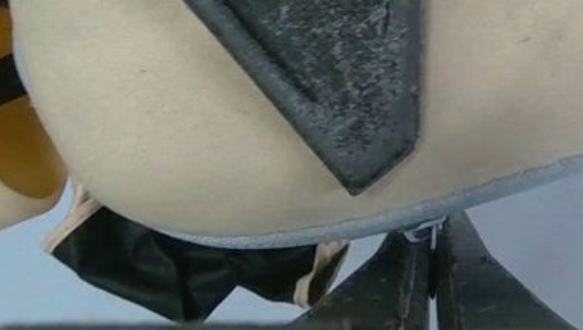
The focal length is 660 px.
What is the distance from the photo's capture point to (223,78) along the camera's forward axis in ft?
0.33

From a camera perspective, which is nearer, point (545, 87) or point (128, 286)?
point (545, 87)

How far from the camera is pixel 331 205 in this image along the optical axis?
0.333ft

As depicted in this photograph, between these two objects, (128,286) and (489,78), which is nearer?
(489,78)

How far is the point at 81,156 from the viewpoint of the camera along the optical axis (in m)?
0.11

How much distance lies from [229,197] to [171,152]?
1.1 cm

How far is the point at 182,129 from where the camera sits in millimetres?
103

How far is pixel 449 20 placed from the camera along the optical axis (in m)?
0.09

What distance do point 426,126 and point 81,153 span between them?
0.05m

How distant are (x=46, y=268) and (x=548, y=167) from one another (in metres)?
0.33

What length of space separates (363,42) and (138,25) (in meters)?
0.03

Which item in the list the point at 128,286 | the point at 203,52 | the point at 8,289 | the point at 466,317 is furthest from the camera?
the point at 8,289

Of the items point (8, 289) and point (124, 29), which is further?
point (8, 289)

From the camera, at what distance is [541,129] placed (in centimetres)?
9.1

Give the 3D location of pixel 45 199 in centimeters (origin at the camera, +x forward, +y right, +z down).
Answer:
(11.9, -3.9, 0.5)

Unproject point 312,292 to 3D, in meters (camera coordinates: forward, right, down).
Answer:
(0.118, 0.004, 0.022)

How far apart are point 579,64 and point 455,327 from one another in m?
0.04

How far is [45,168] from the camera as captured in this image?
4.84 inches

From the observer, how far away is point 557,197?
509 millimetres

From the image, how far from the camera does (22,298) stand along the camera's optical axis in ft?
1.18

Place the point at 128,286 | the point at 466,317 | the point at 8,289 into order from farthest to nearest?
the point at 8,289
the point at 128,286
the point at 466,317

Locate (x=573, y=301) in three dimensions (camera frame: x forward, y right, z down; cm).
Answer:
(44.1, 19.9, 9.9)
